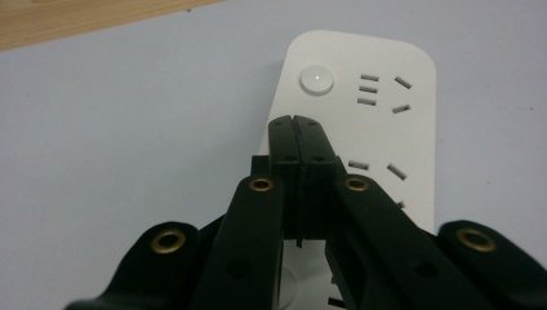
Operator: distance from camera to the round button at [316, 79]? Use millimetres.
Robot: It's roughly 121 millimetres from the lens.
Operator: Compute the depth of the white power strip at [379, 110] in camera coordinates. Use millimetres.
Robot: Approximately 116 millimetres.
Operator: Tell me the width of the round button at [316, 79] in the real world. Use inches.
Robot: 0.6 inches, roughly.
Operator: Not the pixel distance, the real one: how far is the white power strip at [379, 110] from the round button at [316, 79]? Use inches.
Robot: The distance is about 1.2 inches.
